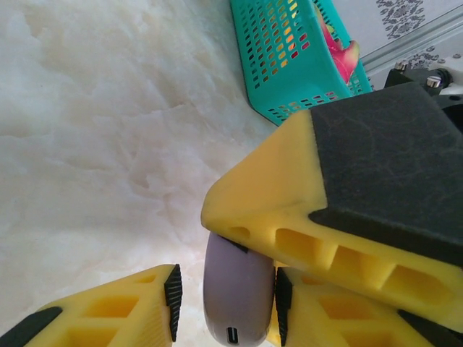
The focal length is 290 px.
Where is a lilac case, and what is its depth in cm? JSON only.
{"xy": [239, 287], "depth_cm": 7.6}
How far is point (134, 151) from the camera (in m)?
0.180
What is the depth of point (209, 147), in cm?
24.5
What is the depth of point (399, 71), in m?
0.130
